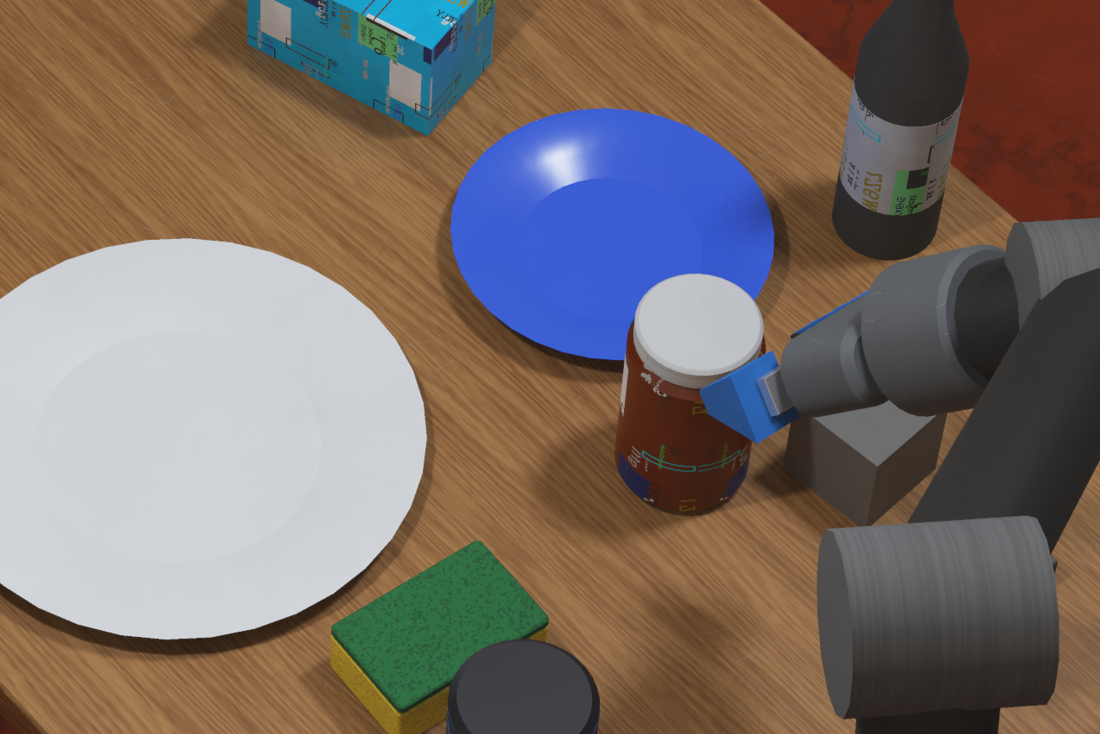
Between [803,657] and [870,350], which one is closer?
[870,350]

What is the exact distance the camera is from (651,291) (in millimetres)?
2188

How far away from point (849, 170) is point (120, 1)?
1.463 feet

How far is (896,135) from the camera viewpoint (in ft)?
7.495

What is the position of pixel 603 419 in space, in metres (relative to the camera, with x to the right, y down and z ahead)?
(0.029, 0.029, 2.291)

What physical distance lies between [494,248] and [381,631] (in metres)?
0.282

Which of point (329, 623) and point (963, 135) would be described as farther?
point (963, 135)

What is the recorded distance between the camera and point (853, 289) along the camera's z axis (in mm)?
2355

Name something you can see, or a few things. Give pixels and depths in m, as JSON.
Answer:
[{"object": "block", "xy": [864, 457], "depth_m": 2.213}, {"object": "sponge", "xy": [430, 636], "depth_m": 2.155}]

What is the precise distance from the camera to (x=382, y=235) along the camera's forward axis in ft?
7.745

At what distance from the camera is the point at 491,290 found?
7.614 feet

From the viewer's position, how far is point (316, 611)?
220.5 cm

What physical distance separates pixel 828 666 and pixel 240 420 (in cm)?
66.1

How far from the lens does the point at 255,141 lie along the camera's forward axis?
2.398 meters

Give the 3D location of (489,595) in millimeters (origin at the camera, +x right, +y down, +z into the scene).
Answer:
(-31, 117, 2173)

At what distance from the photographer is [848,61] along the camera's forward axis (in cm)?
351.9

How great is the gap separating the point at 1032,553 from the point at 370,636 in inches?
23.18
